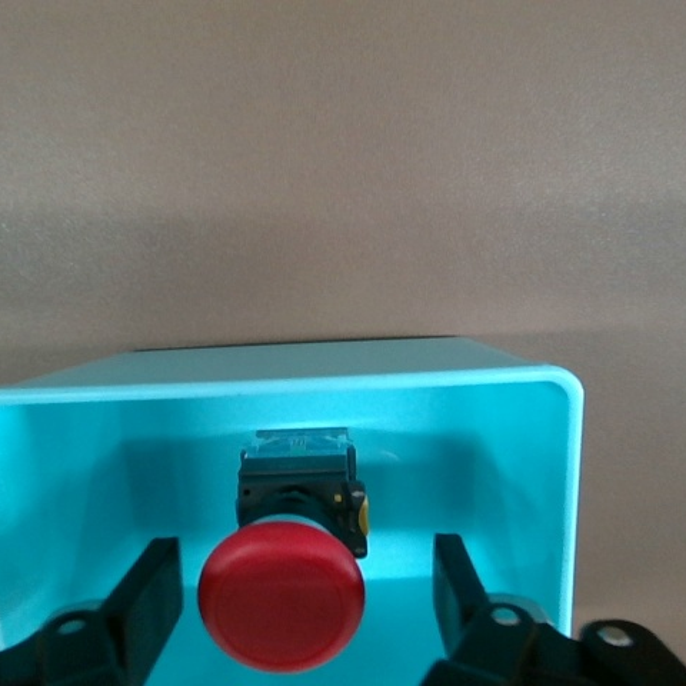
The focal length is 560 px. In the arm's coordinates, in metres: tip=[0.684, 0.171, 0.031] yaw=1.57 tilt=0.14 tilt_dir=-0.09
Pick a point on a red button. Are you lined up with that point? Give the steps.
Red button: pixel (279, 585)
Going straight down, the gripper lands at: (308, 558)
Gap right in the image ≈ -0.003 m
Gap up in the image ≈ 0.020 m, ignoring height (the point only appears below the landing spot because of the viewpoint)
Image right, in the arm's axes = (cos(yaw), sin(yaw)) = (cos(1.57), sin(1.57)) = (0.001, 1.000)
Image up, in the arm's axes = (-sin(yaw), cos(yaw)) = (-1.000, 0.001)
Move = gap right × image right + gap up × image up = -0.003 × (0.001, 1.000) + 0.020 × (-1.000, 0.001) = (-0.020, -0.003) m
Goal = tip + move = (0.684, 0.171) + (-0.020, -0.003) = (0.664, 0.168) m
Distance to move = √((-0.020)² + (-0.003)²) = 0.02022 m
Lined up (within 0.02 m)? 0.02022 ≥ 0.02, so no
